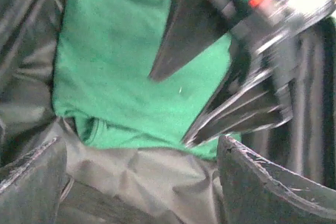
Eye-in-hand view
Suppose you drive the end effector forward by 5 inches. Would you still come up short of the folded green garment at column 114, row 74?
Yes
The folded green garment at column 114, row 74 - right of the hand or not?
No
